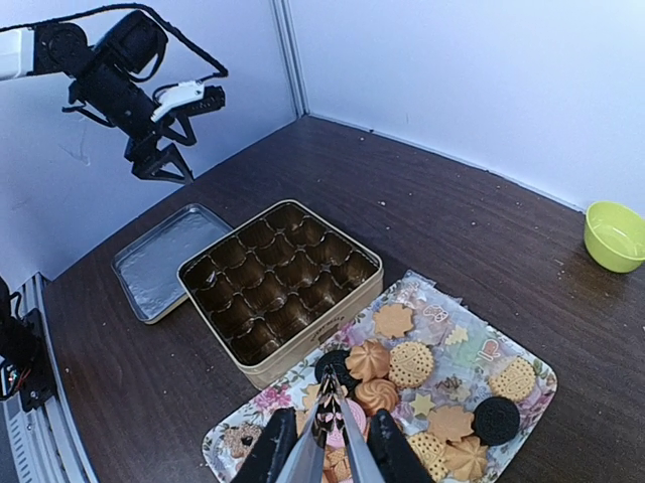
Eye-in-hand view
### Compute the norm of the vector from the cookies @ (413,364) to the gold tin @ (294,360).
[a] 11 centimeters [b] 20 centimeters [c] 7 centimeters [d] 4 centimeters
[a]

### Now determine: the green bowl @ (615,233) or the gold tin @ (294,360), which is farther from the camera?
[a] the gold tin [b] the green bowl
[b]

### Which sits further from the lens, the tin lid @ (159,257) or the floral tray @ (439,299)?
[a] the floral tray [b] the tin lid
[b]

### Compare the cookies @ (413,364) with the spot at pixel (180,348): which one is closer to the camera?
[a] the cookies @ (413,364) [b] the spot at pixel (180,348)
[a]

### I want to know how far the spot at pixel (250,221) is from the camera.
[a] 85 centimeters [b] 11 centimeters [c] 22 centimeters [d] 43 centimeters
[d]

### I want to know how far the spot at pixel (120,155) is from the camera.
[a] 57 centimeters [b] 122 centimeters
[a]

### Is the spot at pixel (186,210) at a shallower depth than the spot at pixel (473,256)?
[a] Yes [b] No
[b]

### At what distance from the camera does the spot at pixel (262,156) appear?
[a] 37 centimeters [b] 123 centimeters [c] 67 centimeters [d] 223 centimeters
[c]

